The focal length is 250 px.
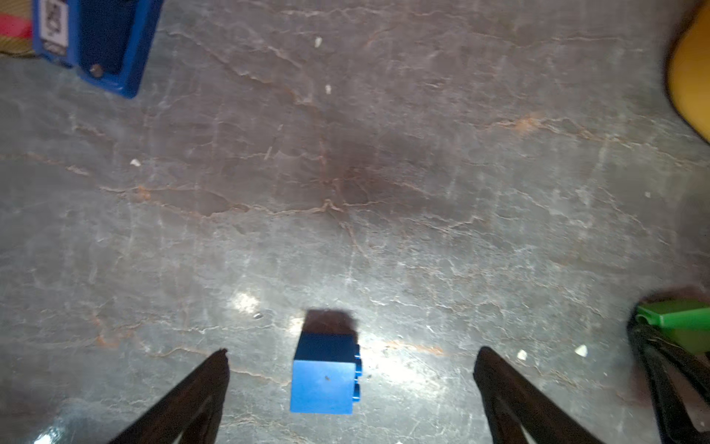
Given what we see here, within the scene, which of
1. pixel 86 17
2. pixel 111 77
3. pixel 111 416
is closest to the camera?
pixel 86 17

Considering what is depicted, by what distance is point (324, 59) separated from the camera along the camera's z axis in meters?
0.169

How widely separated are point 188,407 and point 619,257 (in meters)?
0.278

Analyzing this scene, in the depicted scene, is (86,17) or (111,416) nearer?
(86,17)

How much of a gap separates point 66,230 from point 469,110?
287 mm

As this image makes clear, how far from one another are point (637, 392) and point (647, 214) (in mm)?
133

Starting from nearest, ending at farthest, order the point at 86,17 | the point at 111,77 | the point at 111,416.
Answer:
the point at 86,17 < the point at 111,77 < the point at 111,416

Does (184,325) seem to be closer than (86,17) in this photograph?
No

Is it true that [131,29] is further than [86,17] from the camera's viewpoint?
Yes

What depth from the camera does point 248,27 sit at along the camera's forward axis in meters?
0.165

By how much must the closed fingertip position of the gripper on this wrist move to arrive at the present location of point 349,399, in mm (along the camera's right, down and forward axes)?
(-1, 52, 59)

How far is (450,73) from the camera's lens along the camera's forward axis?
0.570 feet

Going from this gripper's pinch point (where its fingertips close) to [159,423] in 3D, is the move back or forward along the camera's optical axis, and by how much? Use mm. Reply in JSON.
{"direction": "back", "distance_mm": 32}

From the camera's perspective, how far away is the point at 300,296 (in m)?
0.179

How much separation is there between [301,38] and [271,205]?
10.7cm

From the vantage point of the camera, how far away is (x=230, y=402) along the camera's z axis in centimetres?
18.2

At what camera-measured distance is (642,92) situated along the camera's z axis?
0.182m

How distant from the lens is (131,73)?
0.156 meters

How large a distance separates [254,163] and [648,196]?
0.291 meters

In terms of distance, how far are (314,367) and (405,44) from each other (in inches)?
8.07

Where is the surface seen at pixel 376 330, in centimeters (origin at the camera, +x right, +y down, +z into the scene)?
(1.8, 7.6, 18.4)

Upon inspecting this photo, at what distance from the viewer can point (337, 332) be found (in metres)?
0.183

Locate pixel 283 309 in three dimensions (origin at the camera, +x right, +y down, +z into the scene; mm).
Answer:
(-49, 60, 179)

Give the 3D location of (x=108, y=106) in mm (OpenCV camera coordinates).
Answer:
(-160, -70, 164)

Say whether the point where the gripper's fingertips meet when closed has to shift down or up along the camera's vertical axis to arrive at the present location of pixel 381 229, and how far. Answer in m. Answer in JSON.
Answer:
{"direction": "up", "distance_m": 0.044}

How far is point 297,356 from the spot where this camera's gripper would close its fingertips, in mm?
73

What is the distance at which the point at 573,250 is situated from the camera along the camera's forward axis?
18.8 cm
